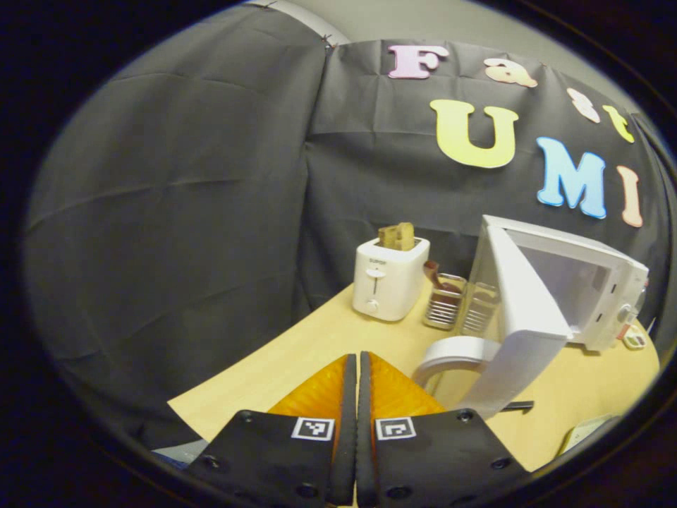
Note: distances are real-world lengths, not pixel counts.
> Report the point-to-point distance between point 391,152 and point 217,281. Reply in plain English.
~0.79m
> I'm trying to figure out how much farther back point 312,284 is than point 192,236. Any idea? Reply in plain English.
That's about 0.45m.
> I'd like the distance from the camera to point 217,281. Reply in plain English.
Its depth is about 0.62m.
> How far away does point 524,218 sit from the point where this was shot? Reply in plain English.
Approximately 0.61m.
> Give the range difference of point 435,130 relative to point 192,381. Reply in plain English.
Depth difference is 0.16m.
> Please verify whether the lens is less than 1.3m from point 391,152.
yep
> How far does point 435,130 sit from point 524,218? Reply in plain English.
That's roughly 0.51m.
